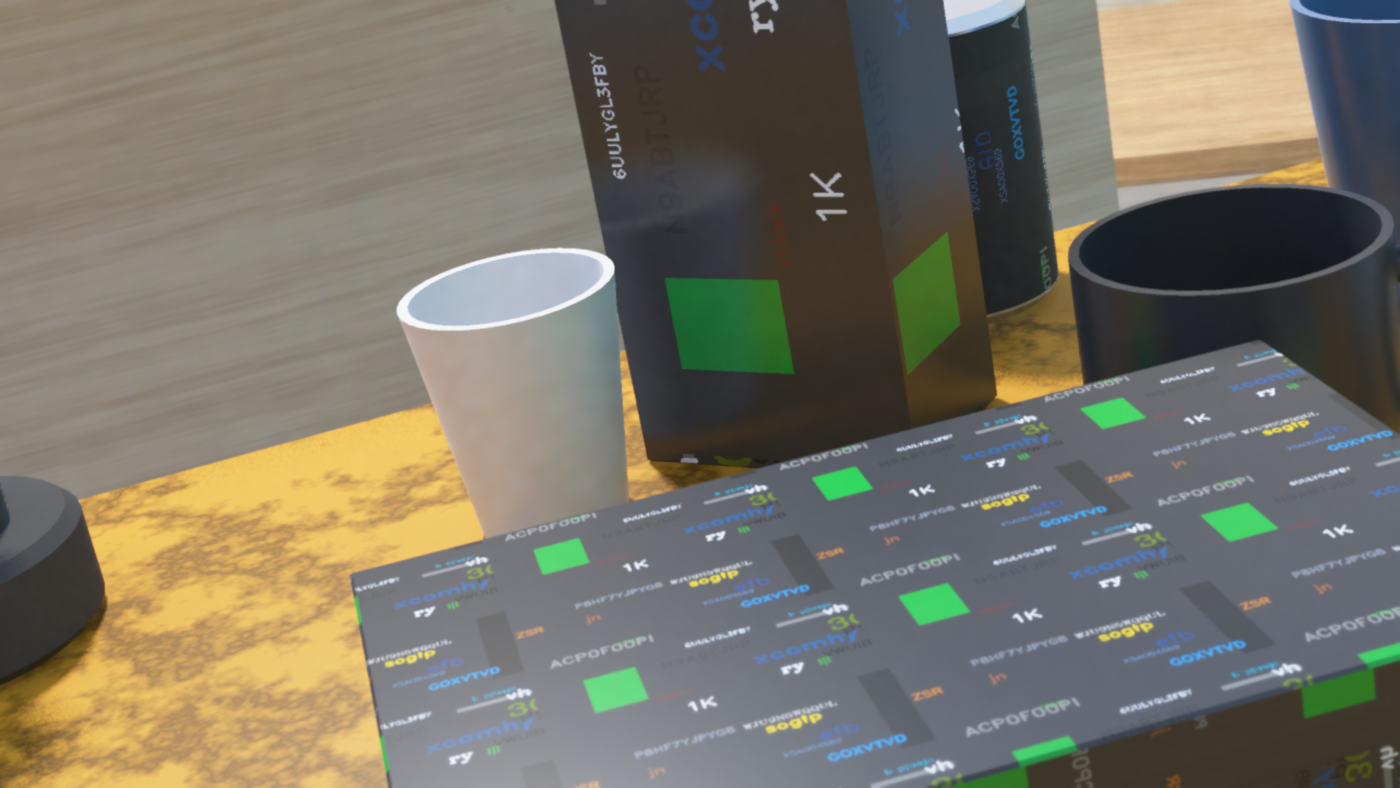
> How far is the point at (x=489, y=286) from the point at (x=782, y=664) in centimetres? Roughly is fine.
28 cm
> Say how far the point at (x=858, y=544) is from the cup located at (x=526, y=382). [centimetres] Roughly is fine.
19 cm
> i need the depth for the cup located at (x=526, y=382)
[centimetres] Roughly is fine.
64 cm
> I want to know how far the point at (x=985, y=6) is from the camera. [centimetres] Roughly is fine.
75 cm
> Give the depth of the point at (x=858, y=544) relative to the camera. [centimetres] Roughly is fine.
48 cm
> At what distance from the camera does the point at (x=779, y=574) appear in centimetres? Roughly is fine.
48 cm
